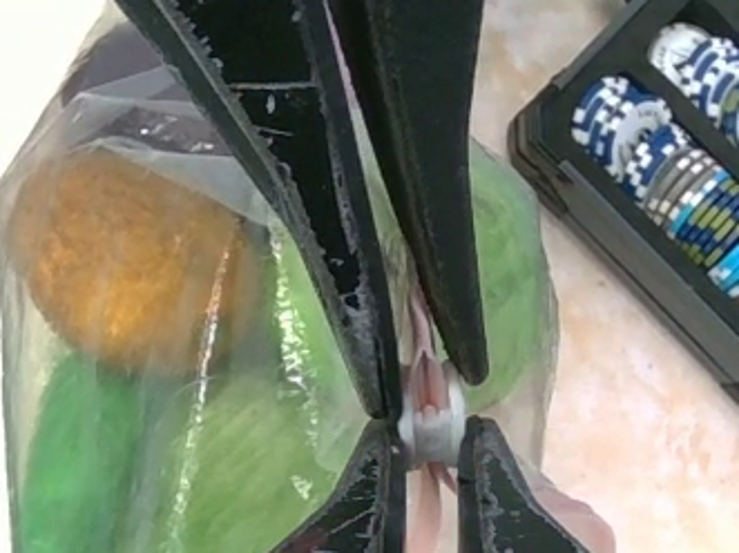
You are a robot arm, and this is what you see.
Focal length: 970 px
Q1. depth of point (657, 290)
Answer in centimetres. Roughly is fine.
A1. 42

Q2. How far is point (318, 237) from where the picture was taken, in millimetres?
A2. 112

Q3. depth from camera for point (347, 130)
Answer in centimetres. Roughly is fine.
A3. 11

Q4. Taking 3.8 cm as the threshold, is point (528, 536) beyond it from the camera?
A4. yep

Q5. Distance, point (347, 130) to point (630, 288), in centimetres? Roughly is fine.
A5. 36

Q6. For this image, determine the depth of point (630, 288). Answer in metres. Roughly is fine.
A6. 0.44

